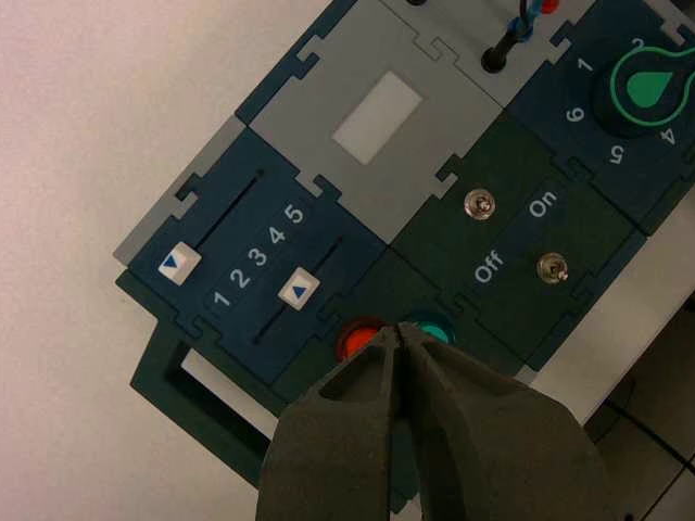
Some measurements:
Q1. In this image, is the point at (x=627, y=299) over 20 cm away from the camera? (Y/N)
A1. Y.

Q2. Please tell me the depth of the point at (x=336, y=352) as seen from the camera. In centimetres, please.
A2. 25.0 cm.

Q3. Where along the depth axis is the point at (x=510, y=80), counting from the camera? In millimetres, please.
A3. 251 mm.

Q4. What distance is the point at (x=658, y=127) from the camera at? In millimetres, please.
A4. 232 mm.

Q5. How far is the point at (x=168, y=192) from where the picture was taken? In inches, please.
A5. 9.9 in.

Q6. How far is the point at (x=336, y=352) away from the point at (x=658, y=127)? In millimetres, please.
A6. 203 mm.

